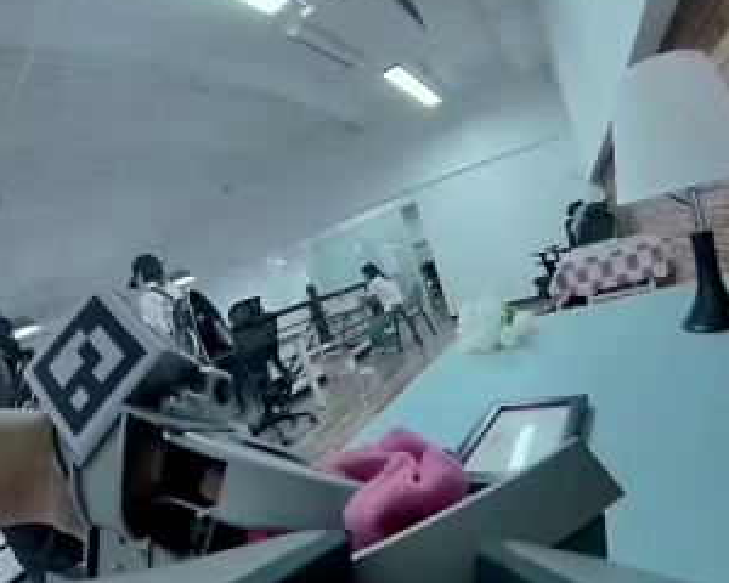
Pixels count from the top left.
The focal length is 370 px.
Can you measure the surface at (479, 61) to the surface at (662, 103)?
=> Roughly 4.14 meters
Can you measure the surface at (664, 516) to the surface at (137, 105)?
=> Roughly 4.03 meters
Can you measure the surface at (598, 258) to the surface at (530, 525)?
=> Roughly 1.86 meters
How much further from the lens than the surface at (662, 205) is the surface at (137, 105)?
=> Roughly 1.58 meters
Tell me whether the surface at (664, 516) is closer to the camera than the surface at (530, 525). Return a boolean.
=> False
Give me the range from the camera to the surface at (479, 61).
=> Roughly 3.64 meters
What distance is the surface at (662, 103) from the camera at?
=> Roughly 0.33 meters
Give the depth of the surface at (598, 258) relative to the camera.
=> Roughly 1.58 meters
